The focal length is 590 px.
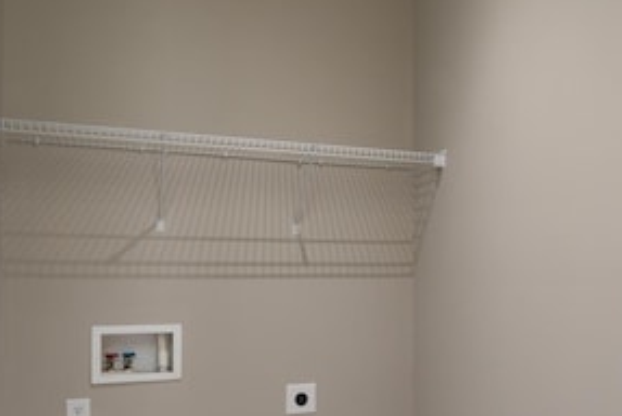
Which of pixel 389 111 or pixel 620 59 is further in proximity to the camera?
pixel 389 111

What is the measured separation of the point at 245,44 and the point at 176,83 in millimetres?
326

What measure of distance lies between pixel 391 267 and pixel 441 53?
3.01ft

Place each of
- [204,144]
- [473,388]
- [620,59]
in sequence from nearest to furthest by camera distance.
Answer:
[620,59], [473,388], [204,144]

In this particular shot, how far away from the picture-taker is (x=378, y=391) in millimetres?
2506

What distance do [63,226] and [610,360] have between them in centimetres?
192

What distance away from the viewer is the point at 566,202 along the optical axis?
1.62 metres

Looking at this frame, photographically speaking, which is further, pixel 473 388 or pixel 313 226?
pixel 313 226

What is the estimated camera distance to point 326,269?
2.52 m

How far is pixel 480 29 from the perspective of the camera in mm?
2193

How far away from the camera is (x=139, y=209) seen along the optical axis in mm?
2393

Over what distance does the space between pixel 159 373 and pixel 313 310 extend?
65 cm

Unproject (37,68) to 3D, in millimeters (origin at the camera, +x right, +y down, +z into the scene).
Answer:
(-943, -470, 2390)

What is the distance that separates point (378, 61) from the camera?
8.90ft

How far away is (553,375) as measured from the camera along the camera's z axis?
160 cm

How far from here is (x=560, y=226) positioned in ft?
5.36

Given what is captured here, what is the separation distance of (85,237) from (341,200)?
993 millimetres

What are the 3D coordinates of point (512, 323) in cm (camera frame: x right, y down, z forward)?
(67, 38, 183)

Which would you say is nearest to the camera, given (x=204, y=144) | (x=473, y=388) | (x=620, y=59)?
(x=620, y=59)

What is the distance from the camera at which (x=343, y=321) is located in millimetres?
2510

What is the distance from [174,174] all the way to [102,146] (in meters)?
0.26

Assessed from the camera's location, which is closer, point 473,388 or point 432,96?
point 473,388

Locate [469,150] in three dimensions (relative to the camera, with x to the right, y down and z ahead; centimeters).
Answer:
(60, -21, 219)
